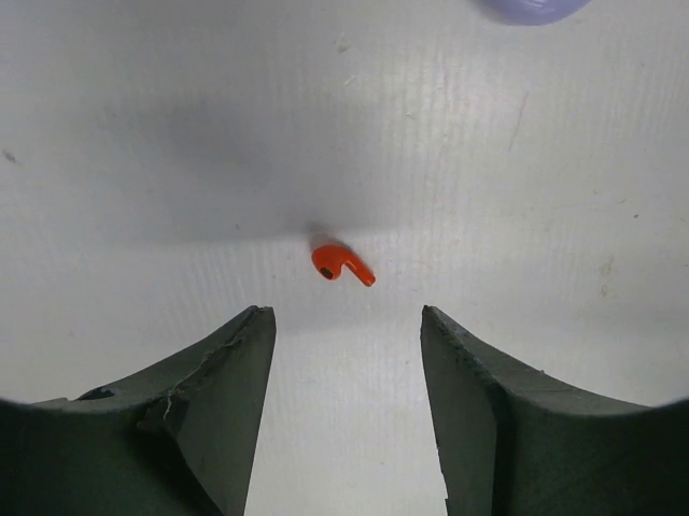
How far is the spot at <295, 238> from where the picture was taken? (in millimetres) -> 186 mm
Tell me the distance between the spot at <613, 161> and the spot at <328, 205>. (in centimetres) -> 12.7 cm
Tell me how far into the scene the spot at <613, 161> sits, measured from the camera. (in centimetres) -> 18.4 cm
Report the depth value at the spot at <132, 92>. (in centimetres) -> 15.6 cm
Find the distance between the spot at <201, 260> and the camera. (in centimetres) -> 18.7 cm
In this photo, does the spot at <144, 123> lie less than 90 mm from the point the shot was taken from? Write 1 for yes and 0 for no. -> 0
